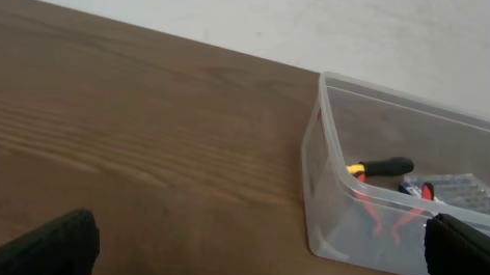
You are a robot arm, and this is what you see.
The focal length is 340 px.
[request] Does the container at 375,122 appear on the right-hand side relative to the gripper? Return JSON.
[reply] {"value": true}
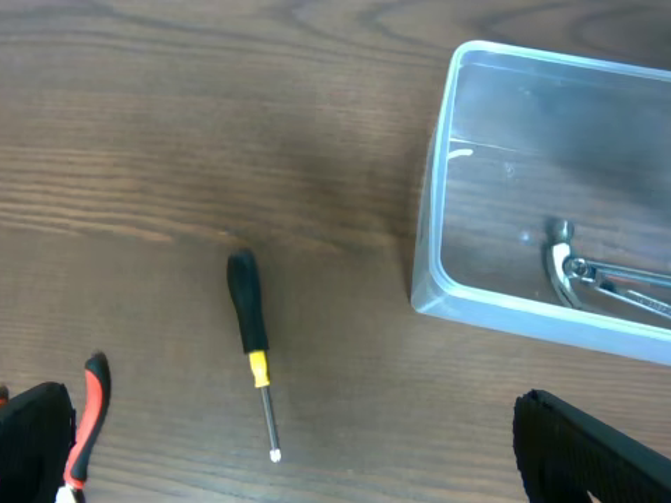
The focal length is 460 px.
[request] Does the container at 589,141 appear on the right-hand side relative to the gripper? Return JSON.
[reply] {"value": true}
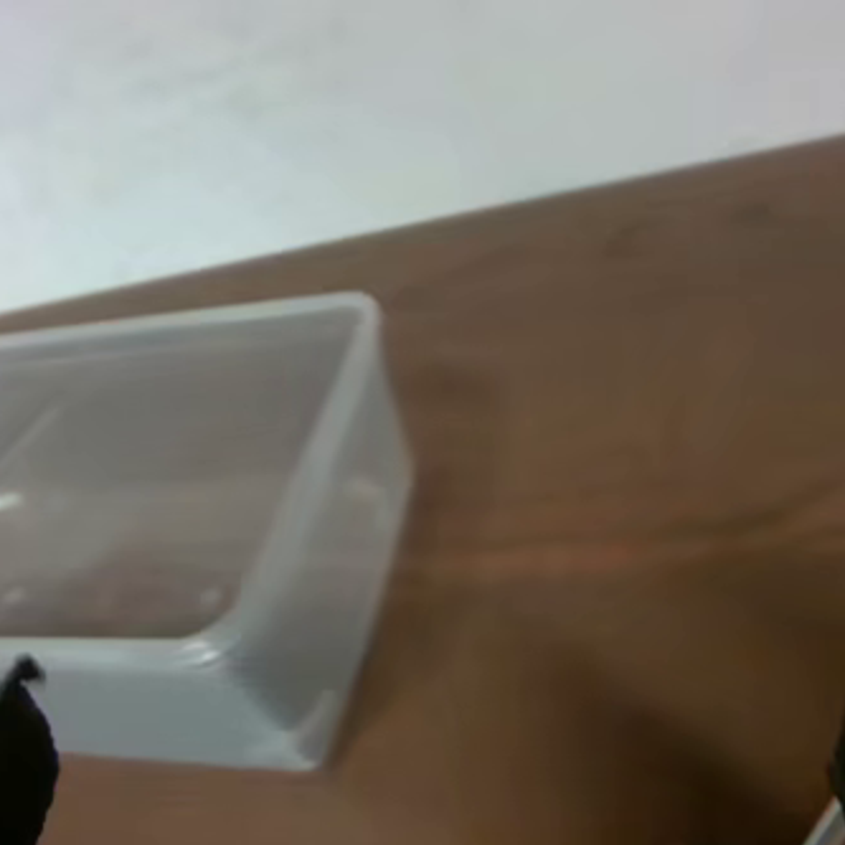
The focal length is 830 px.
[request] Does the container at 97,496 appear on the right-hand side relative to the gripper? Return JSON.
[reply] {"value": false}
